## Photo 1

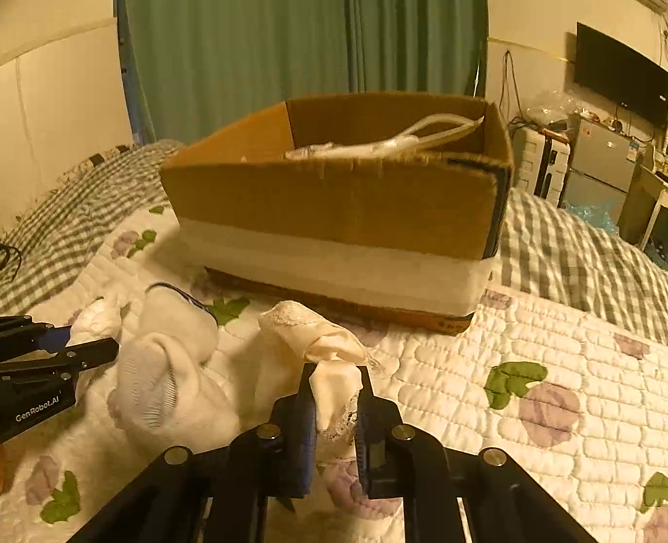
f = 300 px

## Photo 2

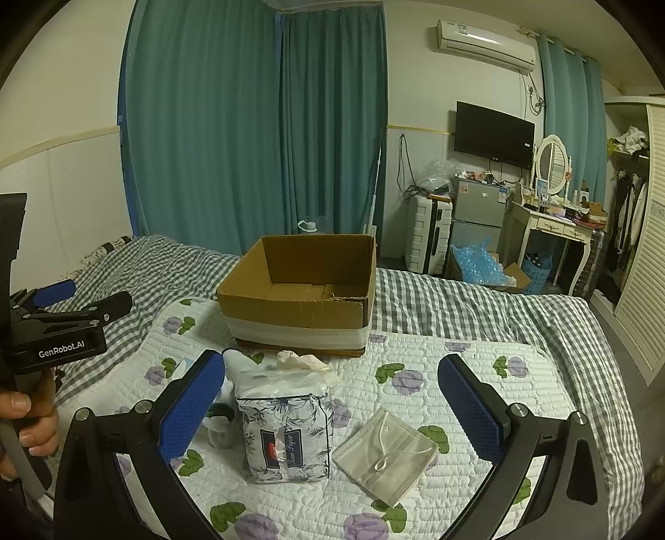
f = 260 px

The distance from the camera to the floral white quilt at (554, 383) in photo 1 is 0.141 m.
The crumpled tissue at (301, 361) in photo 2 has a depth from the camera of 0.306 m.
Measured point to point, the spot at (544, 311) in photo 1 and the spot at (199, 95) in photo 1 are 1.239 m apart.
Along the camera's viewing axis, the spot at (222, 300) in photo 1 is 0.220 m out.
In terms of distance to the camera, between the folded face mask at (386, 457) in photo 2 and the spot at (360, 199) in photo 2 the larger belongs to the spot at (360, 199) in photo 2.
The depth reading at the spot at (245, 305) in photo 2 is 0.331 m.
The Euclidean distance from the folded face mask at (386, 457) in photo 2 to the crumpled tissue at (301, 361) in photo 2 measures 0.155 m.
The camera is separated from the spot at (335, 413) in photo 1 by 0.103 m.
